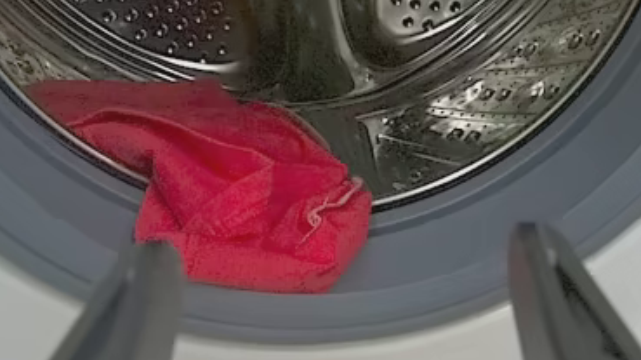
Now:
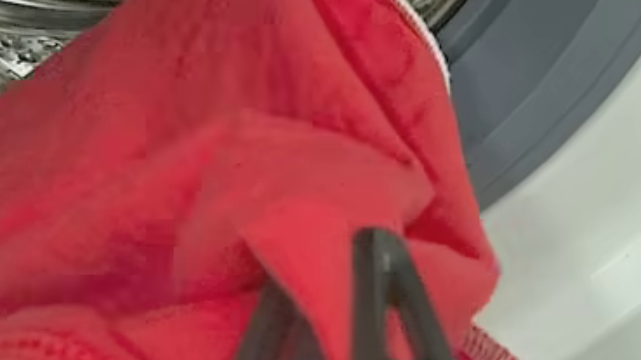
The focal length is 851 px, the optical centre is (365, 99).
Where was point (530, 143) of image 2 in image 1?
[597, 231]
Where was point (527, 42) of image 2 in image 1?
[603, 151]
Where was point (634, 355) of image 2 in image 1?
out of view
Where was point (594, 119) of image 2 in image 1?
out of view
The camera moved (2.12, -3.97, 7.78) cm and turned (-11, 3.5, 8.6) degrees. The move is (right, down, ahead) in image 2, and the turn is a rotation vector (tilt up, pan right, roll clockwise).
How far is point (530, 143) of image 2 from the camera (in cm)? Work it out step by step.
Same point in image 1: (597, 231)
Lens distortion: small
Without the rotation = (597, 231) rotated by (11, -3.5, -8.6) degrees = (545, 35)
Disparity in y = 35 - 143 = -108 px
Pixels from centre = 35 - 99 = -64 px
Depth = (focal length * move down - pixels from centre * move ahead) / disparity = (851 * (-3.97) - (-64) * 7.78) / (-108) = (-3378.47 - (-497.92)) / (-108) = -2880.55 / (-108) = 26.7 cm
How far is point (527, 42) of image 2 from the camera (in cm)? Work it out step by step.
Same point in image 1: (603, 151)
Lens distortion: small
Without the rotation = (603, 151) rotated by (11, -3.5, -8.6) degrees = (543, -44)
Disparity in y = -44 - 42 = -86 px
Pixels from centre = -44 - 99 = -143 px
Depth = (focal length * move down - pixels from centre * move ahead) / disparity = (851 * (-3.97) - (-143) * 7.78) / (-86) = (-3378.47 - (-1112.54)) / (-86) = -2265.93 / (-86) = 26.3 cm
